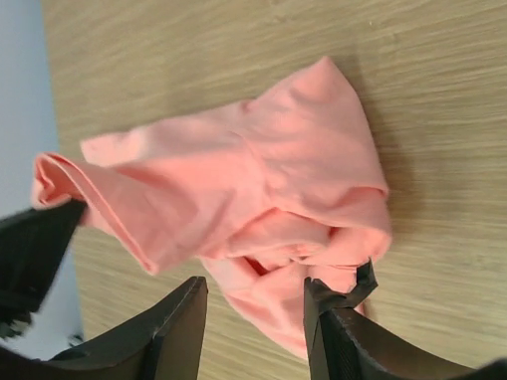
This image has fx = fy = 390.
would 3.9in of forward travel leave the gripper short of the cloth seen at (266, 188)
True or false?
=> True.
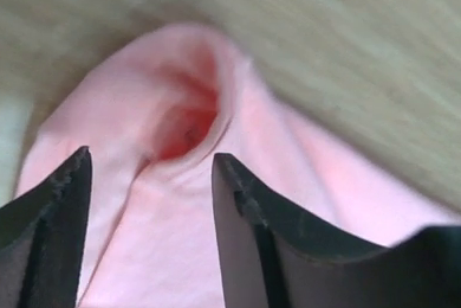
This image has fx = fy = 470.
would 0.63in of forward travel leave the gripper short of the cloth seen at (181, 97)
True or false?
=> True.
